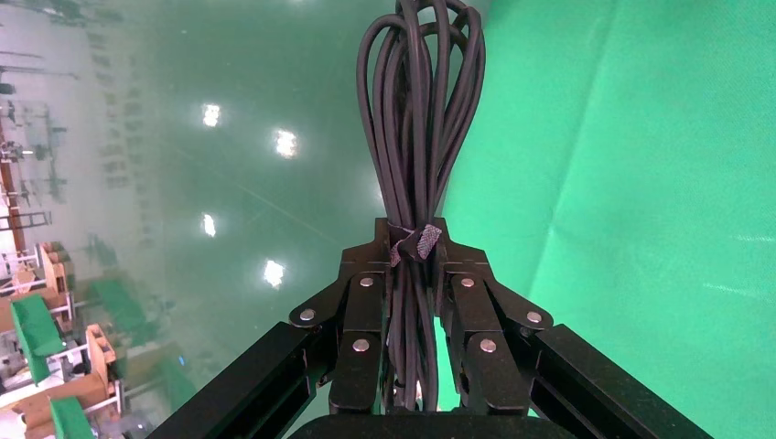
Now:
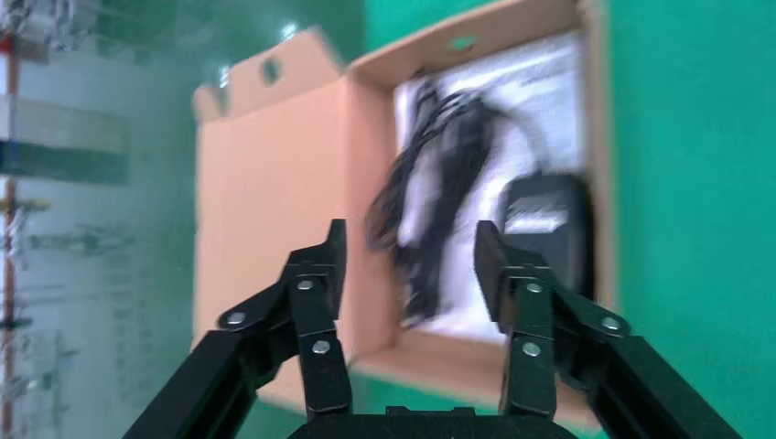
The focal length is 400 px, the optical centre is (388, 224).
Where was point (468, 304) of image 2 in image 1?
out of view
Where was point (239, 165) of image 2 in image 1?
out of view
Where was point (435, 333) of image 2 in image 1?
out of view
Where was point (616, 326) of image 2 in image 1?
on the gripper
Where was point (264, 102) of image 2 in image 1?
out of view
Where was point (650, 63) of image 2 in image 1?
out of view
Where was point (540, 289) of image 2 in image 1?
on the gripper
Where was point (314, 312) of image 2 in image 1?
on the gripper
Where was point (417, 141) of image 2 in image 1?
out of view
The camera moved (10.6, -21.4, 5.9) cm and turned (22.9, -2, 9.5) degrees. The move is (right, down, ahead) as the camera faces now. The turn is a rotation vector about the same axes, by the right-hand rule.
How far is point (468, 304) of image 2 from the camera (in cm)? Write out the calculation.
Match in image 1: out of view, so can't triangulate
Depth by eye: about 28.7 cm
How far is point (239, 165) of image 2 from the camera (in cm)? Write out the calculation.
Match in image 1: out of view, so can't triangulate
Depth by eye: about 40.1 cm
